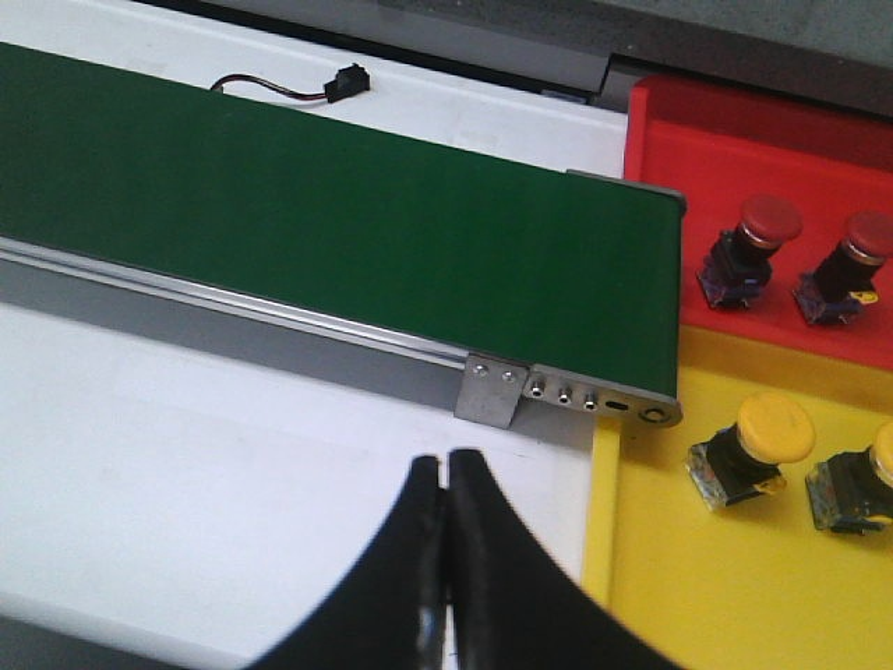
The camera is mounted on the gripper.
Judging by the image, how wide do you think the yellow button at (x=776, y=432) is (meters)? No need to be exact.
0.04 meters
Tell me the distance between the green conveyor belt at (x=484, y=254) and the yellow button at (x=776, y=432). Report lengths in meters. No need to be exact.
Somewhere around 0.17 meters.
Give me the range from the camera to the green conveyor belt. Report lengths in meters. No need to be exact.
Somewhere near 0.39 meters.
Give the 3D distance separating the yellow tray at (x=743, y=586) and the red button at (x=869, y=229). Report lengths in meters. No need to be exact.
Straight line: 0.23 meters.
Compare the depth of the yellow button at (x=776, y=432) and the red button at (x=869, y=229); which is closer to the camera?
The yellow button sits closer.
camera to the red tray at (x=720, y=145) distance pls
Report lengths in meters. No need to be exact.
Depth: 0.58 meters.
